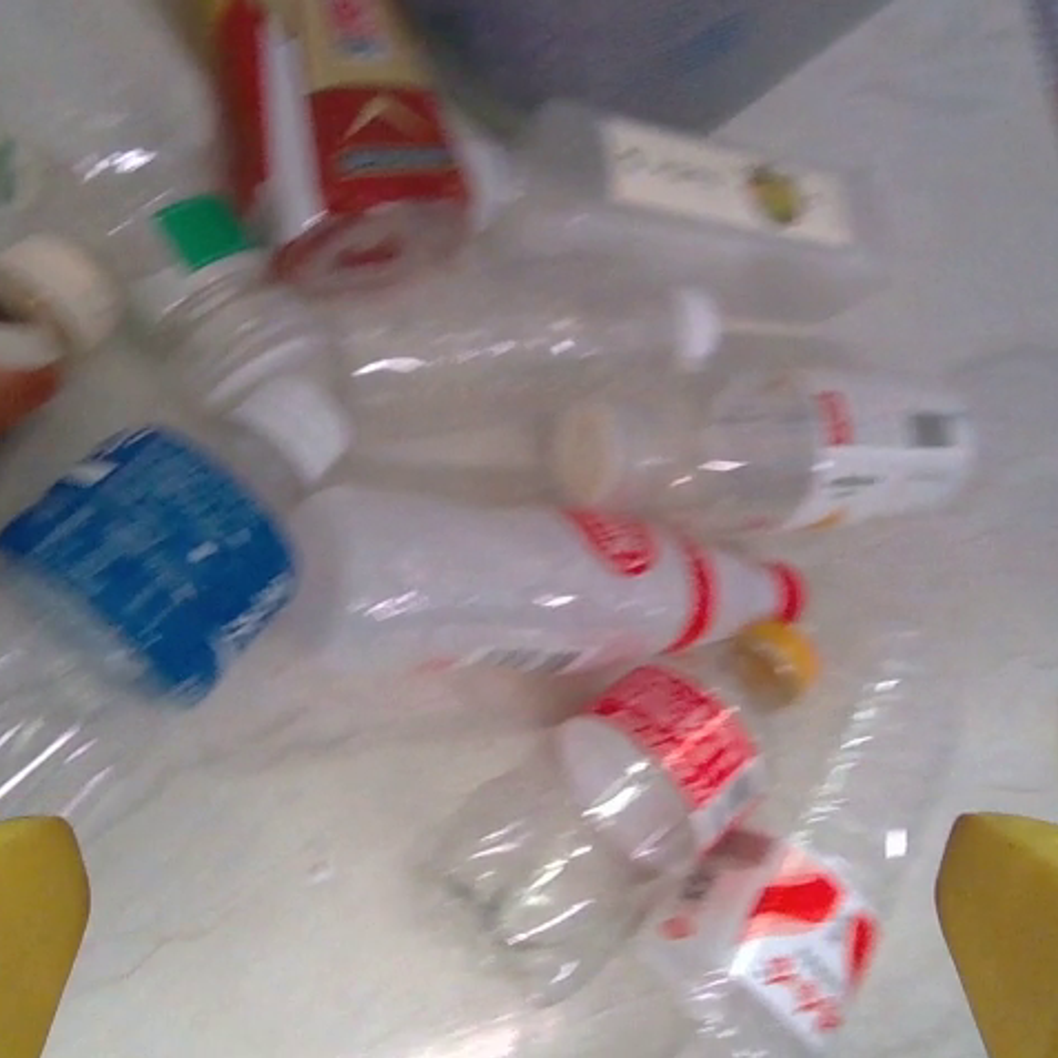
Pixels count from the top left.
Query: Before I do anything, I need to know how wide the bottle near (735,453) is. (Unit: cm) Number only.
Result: 6.0
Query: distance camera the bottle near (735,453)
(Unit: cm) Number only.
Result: 31.6
